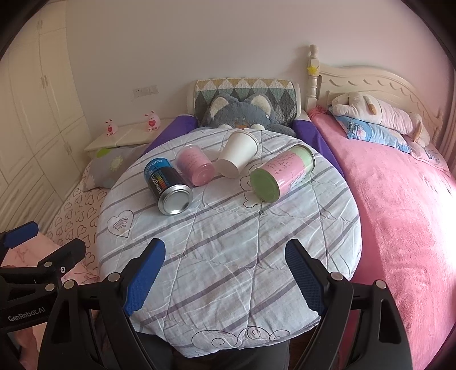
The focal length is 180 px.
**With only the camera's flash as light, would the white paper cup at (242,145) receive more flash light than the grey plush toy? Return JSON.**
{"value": "yes"}

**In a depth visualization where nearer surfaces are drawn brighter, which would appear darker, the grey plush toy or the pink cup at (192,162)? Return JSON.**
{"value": "the grey plush toy"}

